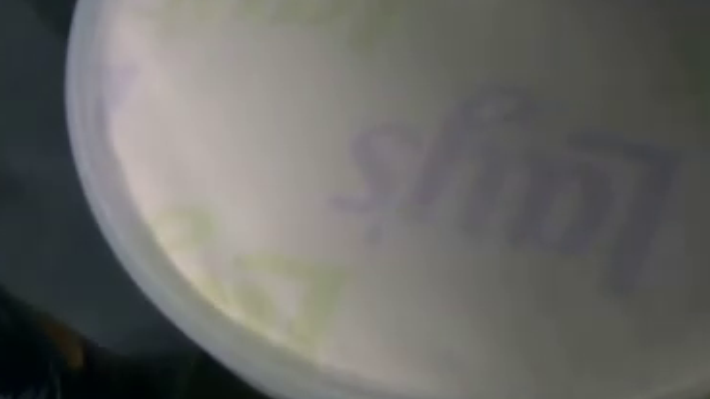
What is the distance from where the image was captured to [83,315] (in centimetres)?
28.2

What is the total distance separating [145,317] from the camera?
280 mm

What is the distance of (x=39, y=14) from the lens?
1.242 ft

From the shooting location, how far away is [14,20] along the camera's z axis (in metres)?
0.38

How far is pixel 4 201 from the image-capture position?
314 millimetres

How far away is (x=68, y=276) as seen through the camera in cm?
29.2

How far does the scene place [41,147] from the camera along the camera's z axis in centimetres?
32.9

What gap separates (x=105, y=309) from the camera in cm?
28.3

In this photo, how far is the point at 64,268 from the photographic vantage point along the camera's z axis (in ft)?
0.96
